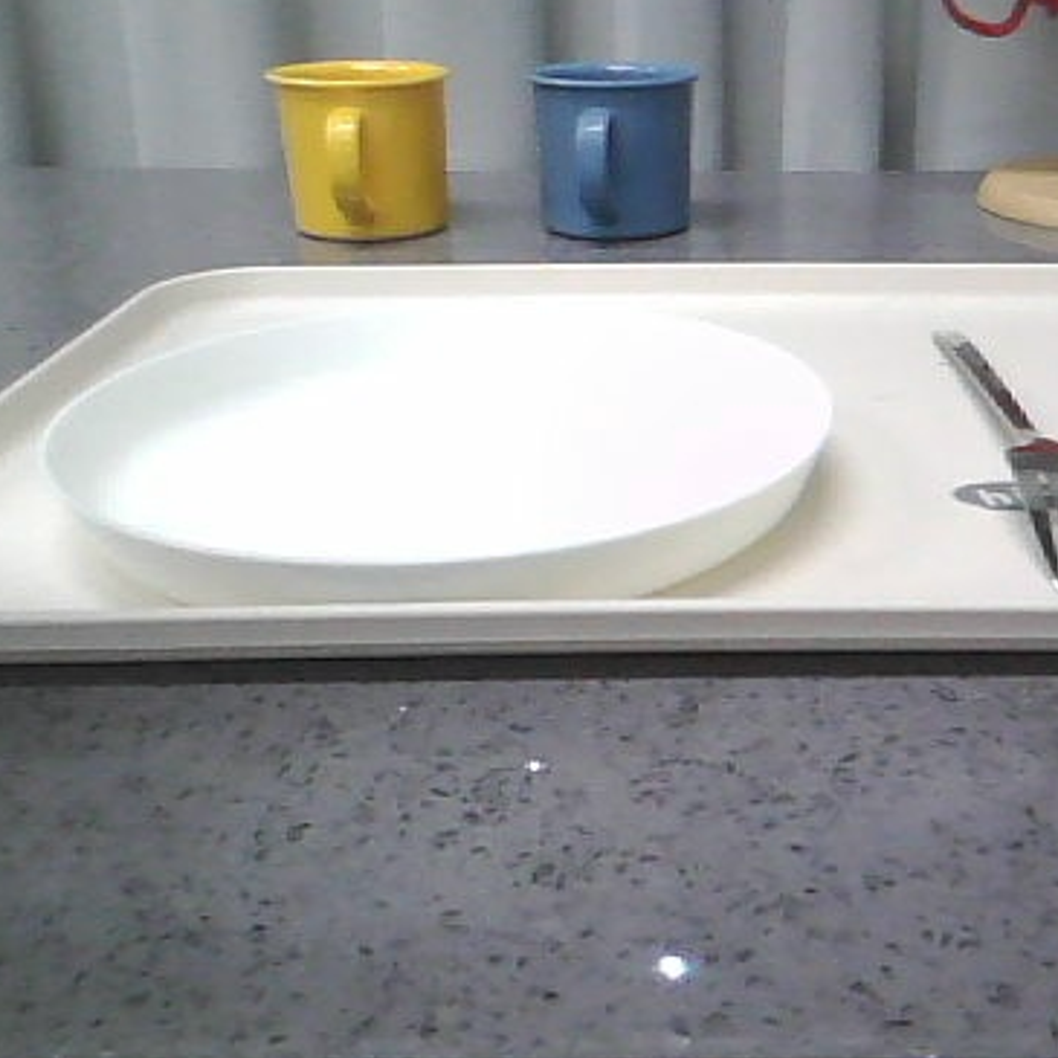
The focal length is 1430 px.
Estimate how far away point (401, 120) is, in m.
0.596
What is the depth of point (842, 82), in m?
0.754
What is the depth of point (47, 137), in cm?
83.5
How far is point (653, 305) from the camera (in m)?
0.507
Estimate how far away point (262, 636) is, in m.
0.265
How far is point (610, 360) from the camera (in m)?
0.424
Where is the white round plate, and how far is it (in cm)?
(178, 462), 36.4 cm
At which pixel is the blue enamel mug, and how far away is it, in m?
(615, 131), 0.592 m
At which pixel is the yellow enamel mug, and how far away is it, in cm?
(366, 134), 58.8 cm
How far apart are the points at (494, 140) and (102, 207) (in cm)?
26.1
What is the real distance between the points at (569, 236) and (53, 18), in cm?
40.6
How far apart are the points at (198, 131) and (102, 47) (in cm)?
10.6
